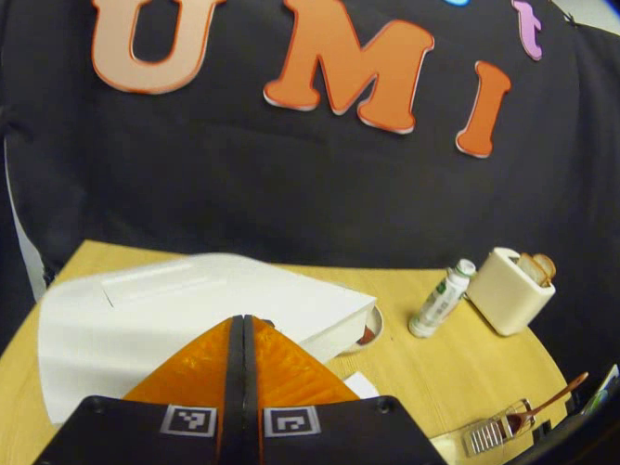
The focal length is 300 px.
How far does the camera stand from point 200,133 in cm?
54.5

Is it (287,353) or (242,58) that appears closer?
(287,353)

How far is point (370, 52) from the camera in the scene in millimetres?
489

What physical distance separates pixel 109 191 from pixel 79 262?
0.679ft

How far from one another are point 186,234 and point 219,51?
48.3 centimetres

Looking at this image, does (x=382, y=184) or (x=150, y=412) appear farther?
(x=382, y=184)

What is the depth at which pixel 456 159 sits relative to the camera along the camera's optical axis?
67.6 centimetres

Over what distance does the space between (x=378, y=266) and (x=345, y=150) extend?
38.8cm

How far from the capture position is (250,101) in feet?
1.725

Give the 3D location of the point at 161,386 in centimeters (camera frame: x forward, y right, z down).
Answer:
(8.2, -4.7, 6.4)

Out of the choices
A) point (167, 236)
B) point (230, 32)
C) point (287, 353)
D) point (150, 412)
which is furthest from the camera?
point (167, 236)

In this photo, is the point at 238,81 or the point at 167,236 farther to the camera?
the point at 167,236

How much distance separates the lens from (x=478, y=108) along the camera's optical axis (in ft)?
1.962

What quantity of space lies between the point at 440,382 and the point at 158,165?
2.551 ft

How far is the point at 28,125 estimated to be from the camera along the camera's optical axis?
0.422 metres

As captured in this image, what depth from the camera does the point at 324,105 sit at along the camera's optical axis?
547 millimetres

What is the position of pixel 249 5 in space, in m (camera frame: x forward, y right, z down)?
(0.409, -0.087, -0.501)

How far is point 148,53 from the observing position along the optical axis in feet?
1.400

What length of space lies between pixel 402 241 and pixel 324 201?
27.1 centimetres

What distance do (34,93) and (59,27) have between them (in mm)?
197

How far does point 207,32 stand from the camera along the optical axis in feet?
1.406

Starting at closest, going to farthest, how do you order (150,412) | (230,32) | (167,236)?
(150,412)
(230,32)
(167,236)

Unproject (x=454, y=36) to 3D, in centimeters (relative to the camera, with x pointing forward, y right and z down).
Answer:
(48.6, 37.7, -48.2)
